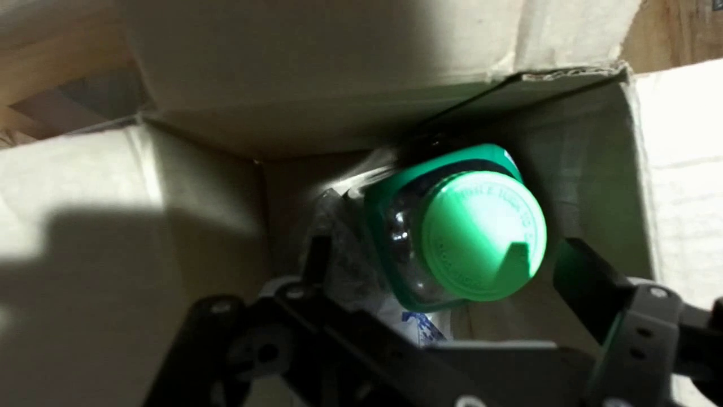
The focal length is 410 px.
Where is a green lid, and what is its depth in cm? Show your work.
Pixel: (480, 236)
Endpoints: (434, 187), (527, 280)
Apparent size = sqrt((527 - 434)**2 + (280 - 187)**2) = 132 px
Real size ~ 5.8 cm
Distance from the camera = focal length * real size / apparent size = 410 * 5.8 / 132 = 18.0 cm
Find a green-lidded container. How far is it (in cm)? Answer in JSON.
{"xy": [455, 219], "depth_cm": 18.0}
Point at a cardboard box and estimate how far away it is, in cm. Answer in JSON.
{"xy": [149, 219], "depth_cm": 13.6}
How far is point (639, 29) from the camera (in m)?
1.272
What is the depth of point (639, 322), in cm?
9.5
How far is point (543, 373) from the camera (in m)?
0.088
